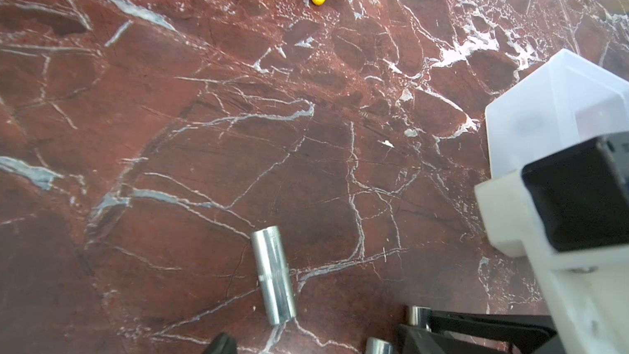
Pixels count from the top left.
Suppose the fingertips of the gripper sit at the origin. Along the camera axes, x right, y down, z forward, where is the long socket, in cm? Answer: [-2.5, -0.5, 5.5]
